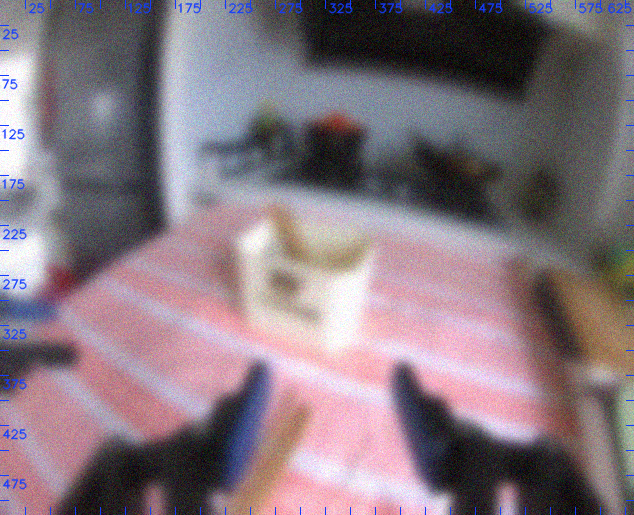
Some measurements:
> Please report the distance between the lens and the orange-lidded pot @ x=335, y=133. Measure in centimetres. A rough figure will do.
93 cm
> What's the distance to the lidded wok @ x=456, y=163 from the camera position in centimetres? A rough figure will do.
78 cm
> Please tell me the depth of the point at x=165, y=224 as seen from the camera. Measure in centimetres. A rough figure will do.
93 cm
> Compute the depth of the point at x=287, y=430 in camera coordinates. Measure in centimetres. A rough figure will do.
28 cm
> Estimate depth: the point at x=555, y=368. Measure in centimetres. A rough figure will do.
36 cm
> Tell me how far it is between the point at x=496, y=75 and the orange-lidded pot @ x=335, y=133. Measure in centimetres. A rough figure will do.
67 cm
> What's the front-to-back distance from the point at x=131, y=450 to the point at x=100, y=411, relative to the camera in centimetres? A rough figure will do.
20 cm
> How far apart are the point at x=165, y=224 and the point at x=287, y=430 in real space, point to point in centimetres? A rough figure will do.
86 cm
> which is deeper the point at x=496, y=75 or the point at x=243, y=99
the point at x=243, y=99
